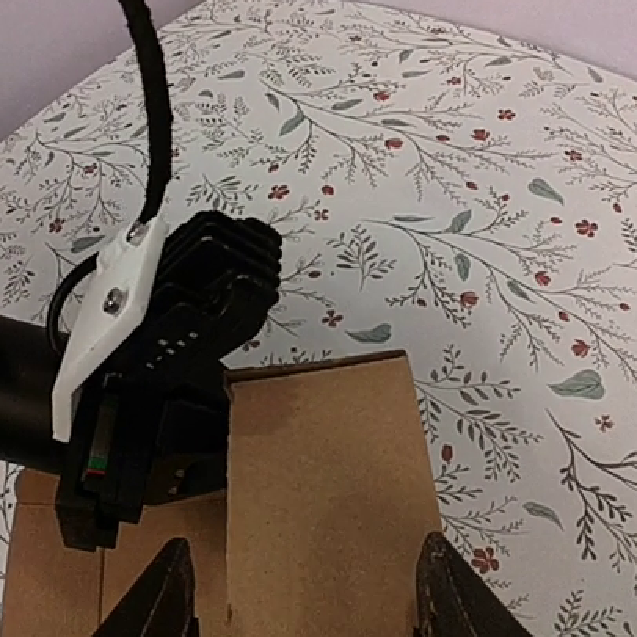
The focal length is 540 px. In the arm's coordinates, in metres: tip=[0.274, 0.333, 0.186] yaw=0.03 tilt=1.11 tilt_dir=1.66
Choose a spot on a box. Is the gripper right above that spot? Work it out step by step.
Box: pixel (306, 554)
Where the gripper would land: (322, 582)
Gap right in the picture: about -0.004 m
Gap up in the picture: about 0.007 m
Picture right, in the arm's axes = (cos(yaw), sin(yaw)) = (cos(0.03), sin(0.03)) = (1.000, 0.030)
Picture up, in the arm's axes = (-sin(yaw), cos(yaw)) = (-0.030, 1.000)
Move = gap right * picture right + gap up * picture up = -0.004 * (1.000, 0.030) + 0.007 * (-0.030, 1.000) = (-0.004, 0.007) m
Goal = tip + move = (0.274, 0.333) + (-0.004, 0.007) = (0.270, 0.340) m
Length of the move = sqrt((-0.004)^2 + 0.007^2) = 0.008 m
Lined up (within 0.02 m)? 0.008 < 0.02, so yes
